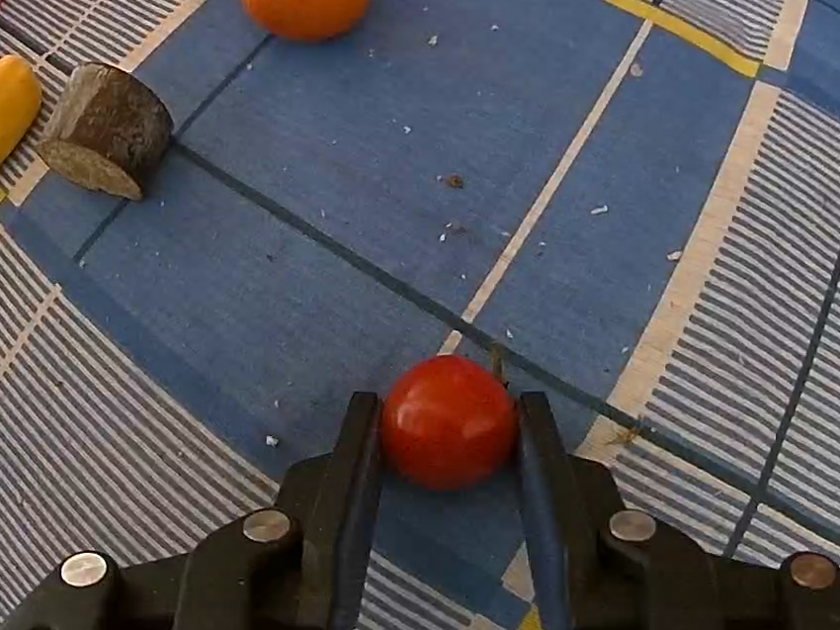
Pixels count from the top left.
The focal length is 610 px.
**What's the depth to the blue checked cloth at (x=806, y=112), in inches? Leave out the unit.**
6

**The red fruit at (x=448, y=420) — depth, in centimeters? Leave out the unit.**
11

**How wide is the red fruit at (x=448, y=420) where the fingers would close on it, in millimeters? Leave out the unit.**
26

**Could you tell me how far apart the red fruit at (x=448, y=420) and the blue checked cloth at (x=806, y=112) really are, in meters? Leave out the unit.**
0.13

